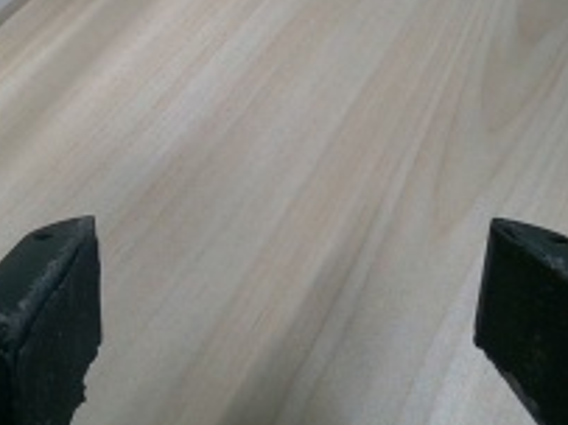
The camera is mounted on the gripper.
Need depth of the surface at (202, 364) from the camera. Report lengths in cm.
13.6
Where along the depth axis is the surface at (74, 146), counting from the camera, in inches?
6.1
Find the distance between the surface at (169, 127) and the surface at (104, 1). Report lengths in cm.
4.9
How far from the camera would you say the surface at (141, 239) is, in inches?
5.8
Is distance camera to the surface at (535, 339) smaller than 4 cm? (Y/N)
N
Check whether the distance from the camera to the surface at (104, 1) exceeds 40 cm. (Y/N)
N
